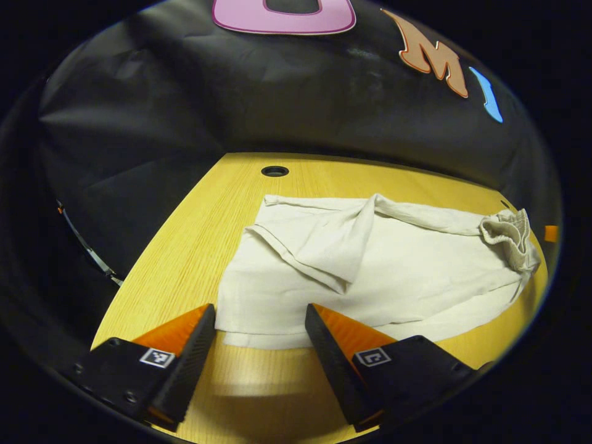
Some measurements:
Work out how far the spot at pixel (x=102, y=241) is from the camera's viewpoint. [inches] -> 12.8 in
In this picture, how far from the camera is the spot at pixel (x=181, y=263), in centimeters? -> 17.4 cm
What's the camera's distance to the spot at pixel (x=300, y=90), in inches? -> 12.0 in
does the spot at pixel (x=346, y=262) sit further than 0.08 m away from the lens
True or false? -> true
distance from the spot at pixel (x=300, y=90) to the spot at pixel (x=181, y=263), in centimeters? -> 38.7 cm
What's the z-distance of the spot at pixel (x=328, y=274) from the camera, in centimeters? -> 16.5 cm
